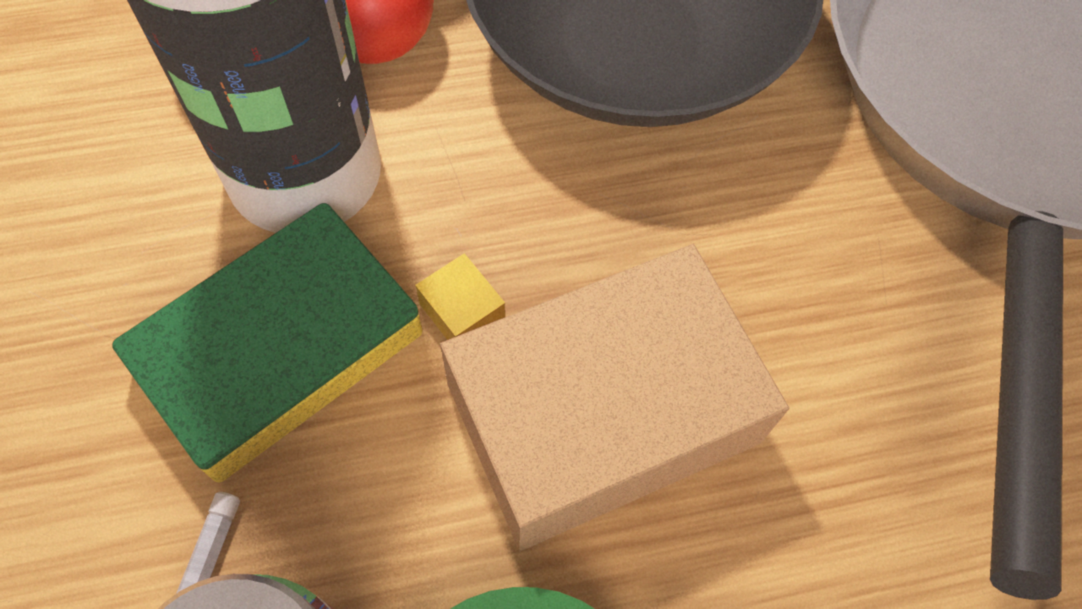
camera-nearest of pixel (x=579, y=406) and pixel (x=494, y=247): pixel (x=579, y=406)
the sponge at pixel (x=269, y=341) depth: 392 millimeters
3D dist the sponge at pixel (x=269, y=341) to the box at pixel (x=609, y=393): 145 millimeters
